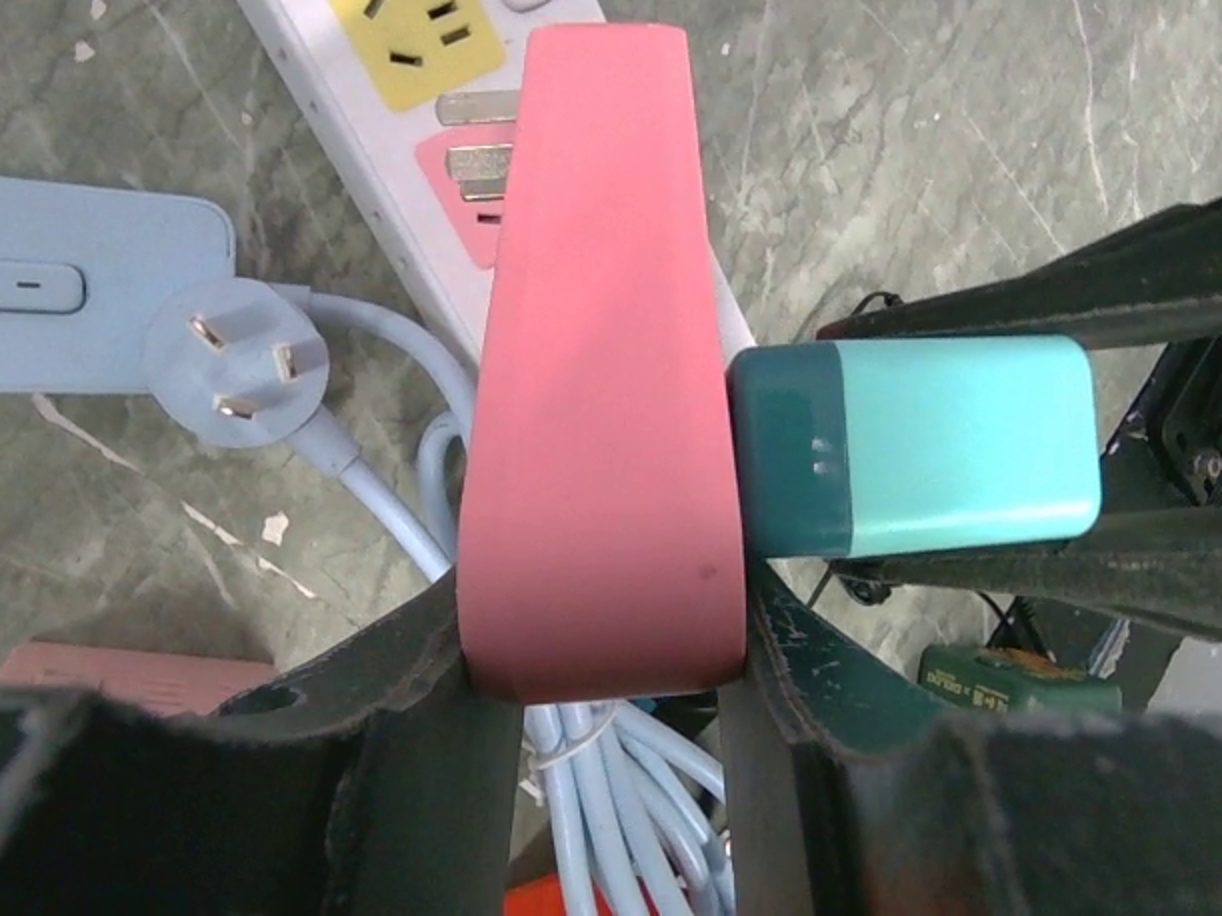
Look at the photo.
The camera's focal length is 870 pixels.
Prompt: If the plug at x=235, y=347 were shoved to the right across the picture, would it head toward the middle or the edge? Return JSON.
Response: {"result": "the middle"}

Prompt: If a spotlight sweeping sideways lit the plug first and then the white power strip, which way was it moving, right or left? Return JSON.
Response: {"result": "right"}

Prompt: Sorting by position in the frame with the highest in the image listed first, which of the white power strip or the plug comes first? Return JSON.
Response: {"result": "the white power strip"}

